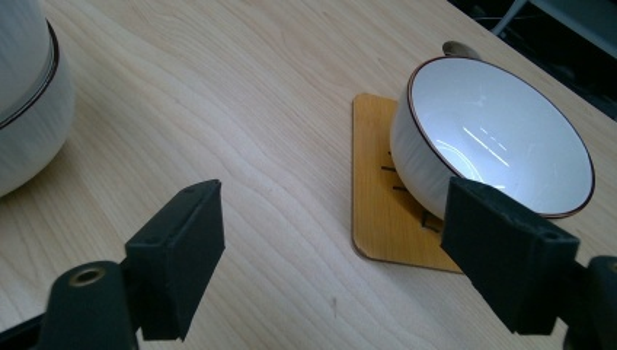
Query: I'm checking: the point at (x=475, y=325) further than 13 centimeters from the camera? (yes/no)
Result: Yes.
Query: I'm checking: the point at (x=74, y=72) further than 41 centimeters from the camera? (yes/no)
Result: No.
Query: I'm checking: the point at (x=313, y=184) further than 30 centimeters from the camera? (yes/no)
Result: No.
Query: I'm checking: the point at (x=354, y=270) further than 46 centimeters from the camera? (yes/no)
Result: No.
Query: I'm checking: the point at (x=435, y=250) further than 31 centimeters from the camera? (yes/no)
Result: No.
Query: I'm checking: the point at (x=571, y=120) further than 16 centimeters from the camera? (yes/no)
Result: Yes.
